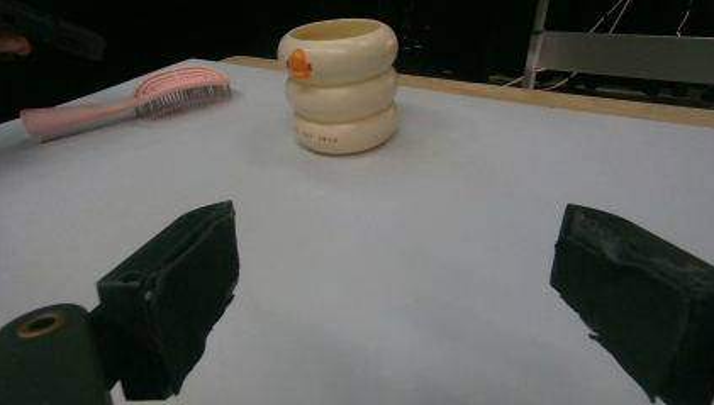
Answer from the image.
**Question:** Which one is more in the foreground, the cup located at x=341, y=82 or the hairbrush located at x=143, y=95?
**Answer:** The cup

**Question:** Need to know the nearer one: the point at x=445, y=116 or the point at x=513, y=49.
**Answer:** The point at x=445, y=116

**Question:** Is the point at x=250, y=260 less than 30cm away from where the picture was taken?
**Answer:** Yes

**Question:** Say how far the cup located at x=341, y=82 is from the hairbrush located at x=143, y=95. [centimetres]
**Answer:** About 28.3cm

**Question:** What distance separates the point at x=107, y=239 from the camera (centimetres)?
**Answer:** About 26.5cm

**Question:** Please report how much more distance separates the camera from the point at x=460, y=238 than from the point at x=433, y=316. [centimetres]
**Answer:** About 4.4cm

**Question:** Depth to the point at x=406, y=231, please. [centimetres]
**Answer:** About 24.7cm

**Question:** What's the straight distance from the point at x=433, y=316 over to the point at x=107, y=239 (centimetres)?
**Answer:** About 23.5cm

